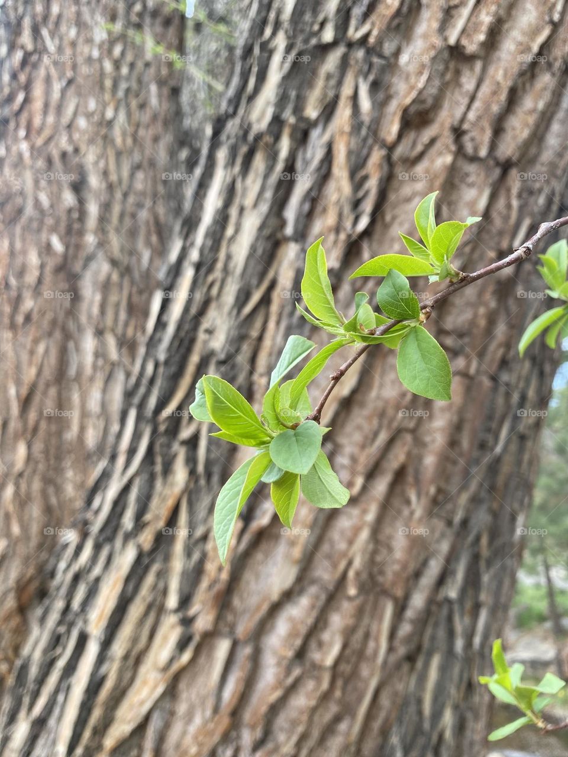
Query: What is the distance between the green leaf seen at (x=235, y=500) and the spot at pixel (x=293, y=443), measured point to point?
A: 3.0 cm B: 4.5 cm C: 6.8 cm
Result: A: 3.0 cm
Query: The sprig of leaves seen at (x=424, y=251) is how far from the camera?
A: 31.3 cm B: 51.7 cm
Result: A: 31.3 cm
Query: Tell me the distance between the camera and the spot at pixel (x=293, y=443).
A: 81.9 cm B: 56.6 cm C: 39.2 cm D: 27.1 cm
Result: D: 27.1 cm
Query: The green leaf seen at (x=235, y=500) — depth?
A: 27.4 cm B: 13.8 cm C: 54.7 cm
Result: A: 27.4 cm
